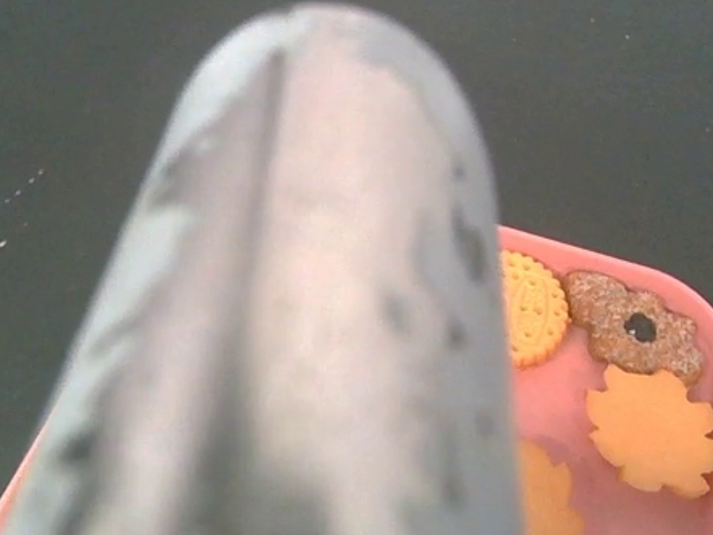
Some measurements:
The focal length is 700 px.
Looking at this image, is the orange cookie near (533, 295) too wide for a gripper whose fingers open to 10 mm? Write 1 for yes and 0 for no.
1
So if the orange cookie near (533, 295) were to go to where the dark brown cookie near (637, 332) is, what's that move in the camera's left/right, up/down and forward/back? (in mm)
right 35, down 12 and back 8
